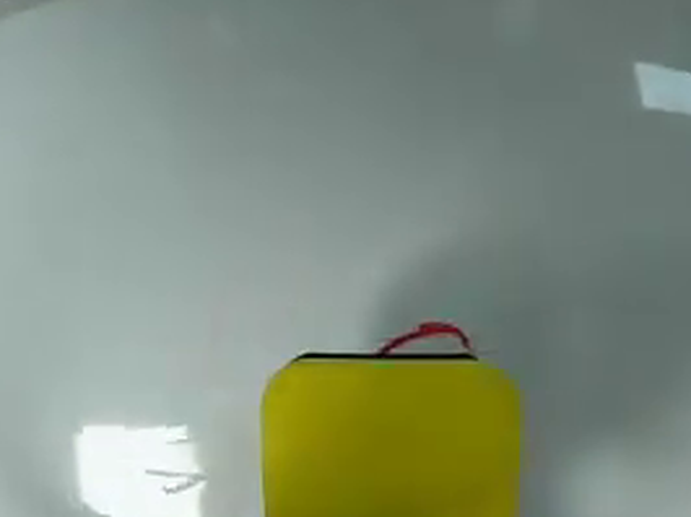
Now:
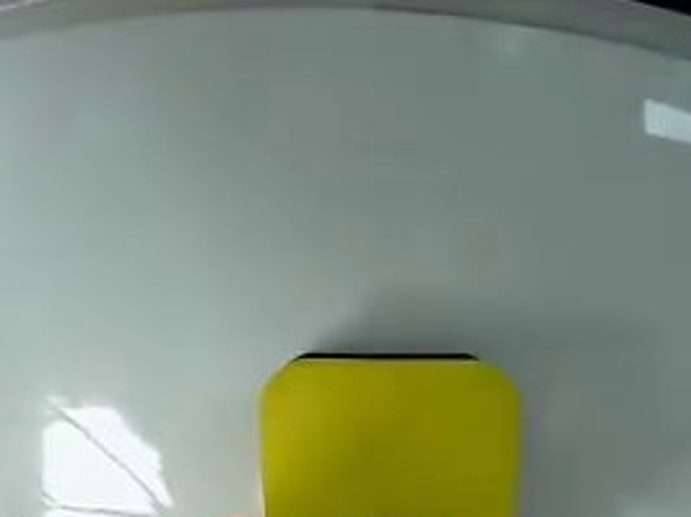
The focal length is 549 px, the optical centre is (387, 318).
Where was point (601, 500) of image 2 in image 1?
out of view
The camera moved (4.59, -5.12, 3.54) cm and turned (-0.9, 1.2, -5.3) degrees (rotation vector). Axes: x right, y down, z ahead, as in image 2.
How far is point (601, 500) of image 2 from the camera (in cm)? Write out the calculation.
Match in image 1: out of view, so can't triangulate
Depth by eye ≈ 13.1 cm
